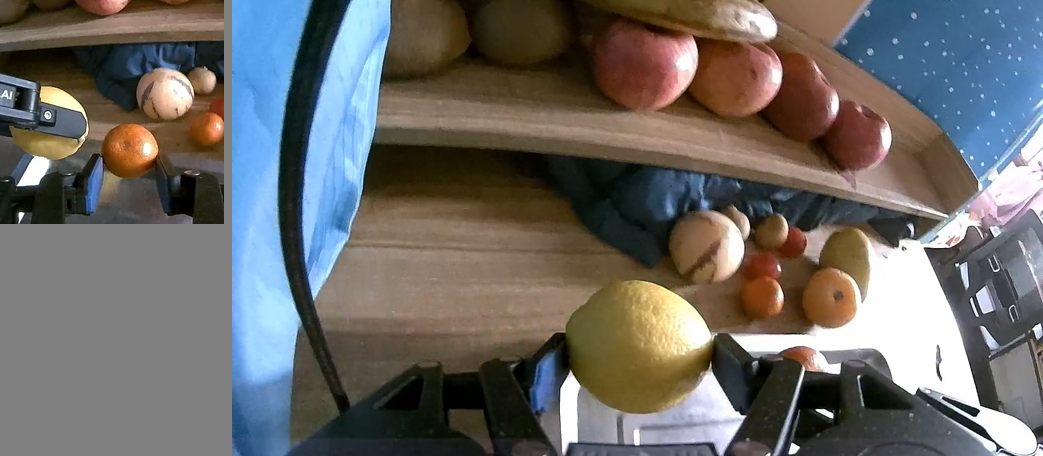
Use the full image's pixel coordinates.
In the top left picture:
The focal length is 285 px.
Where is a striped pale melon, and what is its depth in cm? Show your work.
Location: (165, 94)
Edge pixels: (136, 94), (194, 94)
Apparent size = 194 − 136 = 58 px
Real size ≈ 5.2 cm
Depth = focal length × real size / apparent size = 285 × 5.2 / 58 = 25.6 cm
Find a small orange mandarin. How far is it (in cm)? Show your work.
Location: (130, 150)
Edge pixels: (101, 151), (158, 151)
Apparent size = 158 − 101 = 57 px
Real size ≈ 2.9 cm
Depth = focal length × real size / apparent size = 285 × 2.9 / 57 = 14.5 cm
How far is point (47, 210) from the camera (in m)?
0.07
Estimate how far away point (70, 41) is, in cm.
28.3
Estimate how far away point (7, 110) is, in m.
0.12
